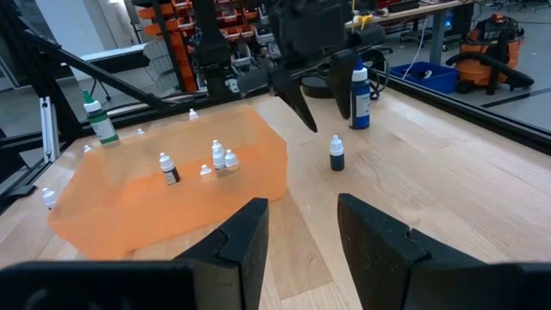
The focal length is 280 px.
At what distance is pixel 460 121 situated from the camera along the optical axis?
425 millimetres

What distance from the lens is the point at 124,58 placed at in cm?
342.2

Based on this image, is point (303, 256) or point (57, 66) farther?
point (57, 66)

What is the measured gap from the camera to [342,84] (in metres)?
0.337

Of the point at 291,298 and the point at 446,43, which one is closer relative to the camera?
the point at 291,298

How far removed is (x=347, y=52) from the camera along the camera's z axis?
1.079 feet

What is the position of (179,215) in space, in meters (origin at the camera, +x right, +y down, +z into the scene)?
(-0.105, 0.063, 0.299)

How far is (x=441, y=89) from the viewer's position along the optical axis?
2431 millimetres

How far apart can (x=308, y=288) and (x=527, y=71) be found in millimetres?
3549

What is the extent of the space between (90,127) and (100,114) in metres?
0.174

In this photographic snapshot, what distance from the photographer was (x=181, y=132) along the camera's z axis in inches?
17.26

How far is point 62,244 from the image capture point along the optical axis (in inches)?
13.09

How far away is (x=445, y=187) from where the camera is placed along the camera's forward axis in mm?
307

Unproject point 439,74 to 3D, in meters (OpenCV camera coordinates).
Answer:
(1.450, -0.737, 2.470)

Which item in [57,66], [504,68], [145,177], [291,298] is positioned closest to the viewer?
[291,298]

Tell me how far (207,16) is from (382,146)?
0.451 metres

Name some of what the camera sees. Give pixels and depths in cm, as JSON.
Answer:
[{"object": "taller blue-and-white bottle", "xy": [359, 96], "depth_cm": 43.1}]

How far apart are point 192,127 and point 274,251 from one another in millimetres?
255
